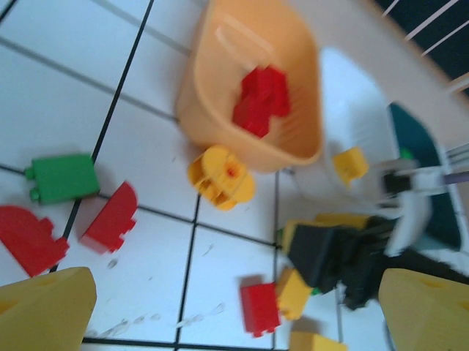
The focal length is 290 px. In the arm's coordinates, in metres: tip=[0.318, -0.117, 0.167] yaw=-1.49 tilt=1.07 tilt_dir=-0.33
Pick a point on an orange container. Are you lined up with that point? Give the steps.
Orange container: at (243, 34)
Spot straight below the gripper: (108, 304)
Error right in the picture: about 0.112 m
Error up in the picture: about 0.353 m
Picture right, in the arm's axes = (cos(yaw), sin(yaw)) = (cos(-1.49), sin(-1.49)) = (0.081, -0.997)
Picture up, in the arm's axes = (-sin(yaw), cos(yaw)) = (0.997, 0.081)
Move = error right * picture right + error up * picture up = 0.112 * (0.081, -0.997) + 0.353 * (0.997, 0.081) = (0.361, -0.083) m
New position = tip + move = (0.318, -0.117) + (0.361, -0.083) = (0.679, -0.200) m
Length of the move = sqrt(0.361^2 + (-0.083)^2) = 0.370 m
Lined up (within 0.02 m)? 0.370 >= 0.02, so no
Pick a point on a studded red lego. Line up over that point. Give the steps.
Studded red lego: at (258, 297)
Spot straight below the gripper: (108, 304)
Error right in the picture: about 0.126 m
Error up in the picture: about 0.009 m
Picture right, in the arm's axes = (cos(yaw), sin(yaw)) = (cos(-1.49), sin(-1.49)) = (0.081, -0.997)
Picture up, in the arm's axes = (-sin(yaw), cos(yaw)) = (0.997, 0.081)
Move = error right * picture right + error up * picture up = 0.126 * (0.081, -0.997) + 0.009 * (0.997, 0.081) = (0.019, -0.125) m
New position = tip + move = (0.318, -0.117) + (0.019, -0.125) = (0.337, -0.242) m
Length of the move = sqrt(0.019^2 + (-0.125)^2) = 0.126 m
Lined up before moving (within 0.02 m)? 0.126 >= 0.02, so no
